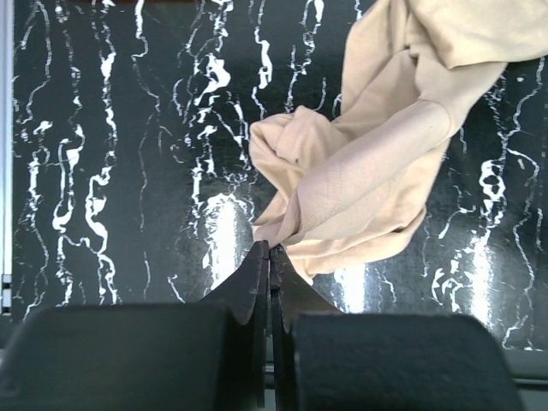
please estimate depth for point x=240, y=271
4.2 in
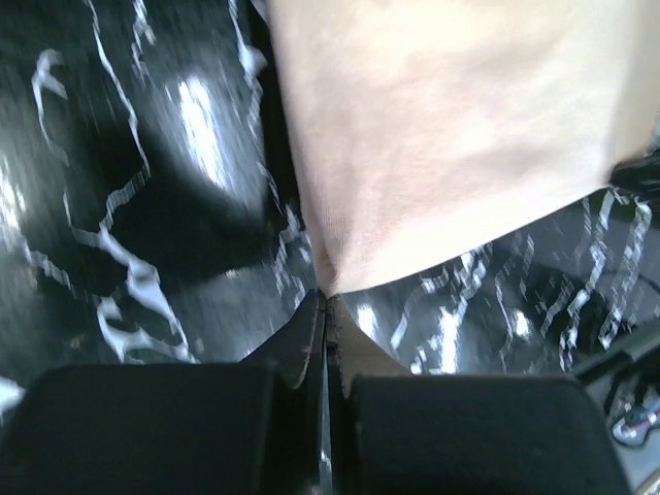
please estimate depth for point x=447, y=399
1.3 in
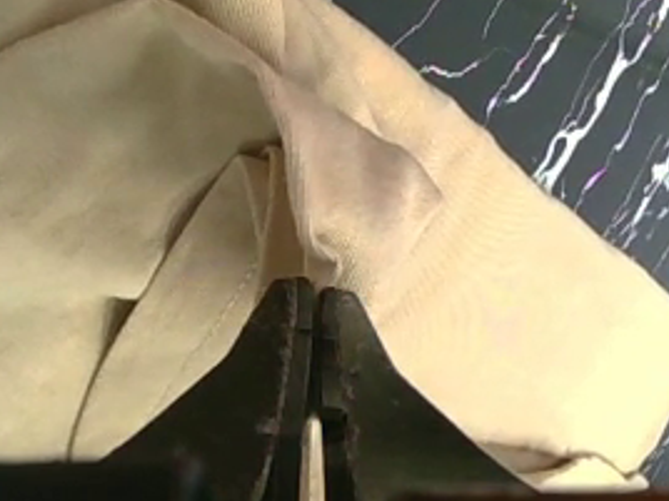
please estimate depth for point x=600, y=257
15.7 in
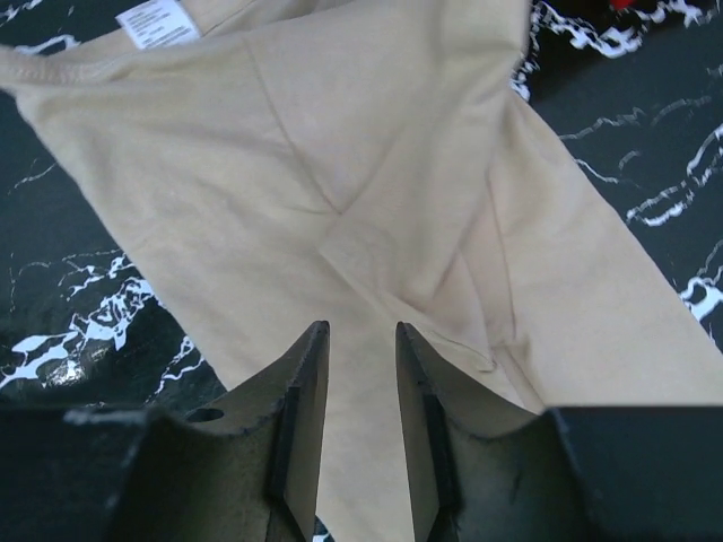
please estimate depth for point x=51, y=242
8.6 in
